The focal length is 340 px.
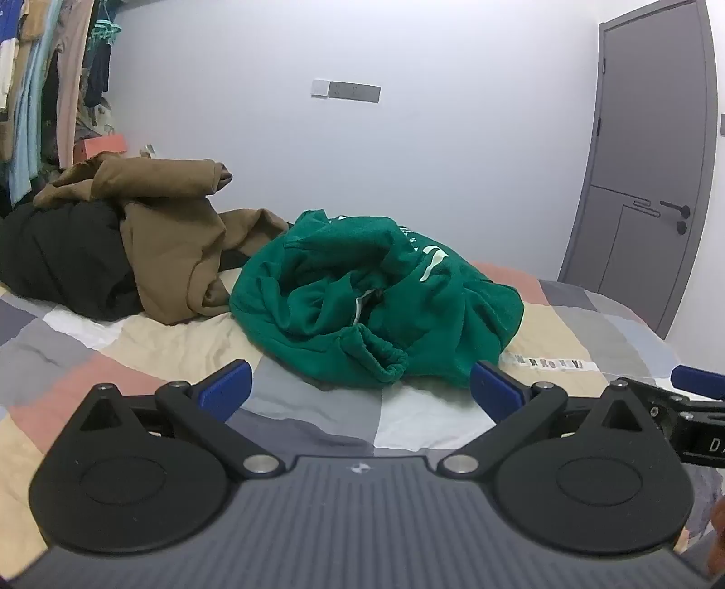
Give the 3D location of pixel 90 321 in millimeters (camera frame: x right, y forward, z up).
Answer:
(-400, 384, -48)

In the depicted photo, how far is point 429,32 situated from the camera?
52.53 inches

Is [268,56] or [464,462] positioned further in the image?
[268,56]

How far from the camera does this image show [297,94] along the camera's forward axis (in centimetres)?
147.0

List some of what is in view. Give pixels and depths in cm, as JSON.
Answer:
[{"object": "green sweatshirt", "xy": [376, 295], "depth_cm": 44.7}, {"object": "patchwork bed", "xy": [150, 349], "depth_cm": 37.4}, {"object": "brown garment", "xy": [172, 236], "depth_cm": 49.1}]

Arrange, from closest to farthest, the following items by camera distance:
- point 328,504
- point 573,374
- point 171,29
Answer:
point 328,504, point 573,374, point 171,29

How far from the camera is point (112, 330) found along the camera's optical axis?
385mm

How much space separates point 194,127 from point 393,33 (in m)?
1.139

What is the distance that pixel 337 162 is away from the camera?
1.611 metres

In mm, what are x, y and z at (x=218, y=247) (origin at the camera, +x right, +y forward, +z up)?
(-253, 565, 75)

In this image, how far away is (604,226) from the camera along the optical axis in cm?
145.9

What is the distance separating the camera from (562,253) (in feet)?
5.793

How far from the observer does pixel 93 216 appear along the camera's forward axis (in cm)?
42.7

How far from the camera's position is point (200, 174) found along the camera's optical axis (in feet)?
1.707

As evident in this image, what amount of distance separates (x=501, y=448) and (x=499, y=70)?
191.0 centimetres

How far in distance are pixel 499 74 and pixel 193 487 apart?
193.8 centimetres

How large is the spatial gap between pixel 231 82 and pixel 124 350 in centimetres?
160.9

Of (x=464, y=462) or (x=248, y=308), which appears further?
(x=248, y=308)
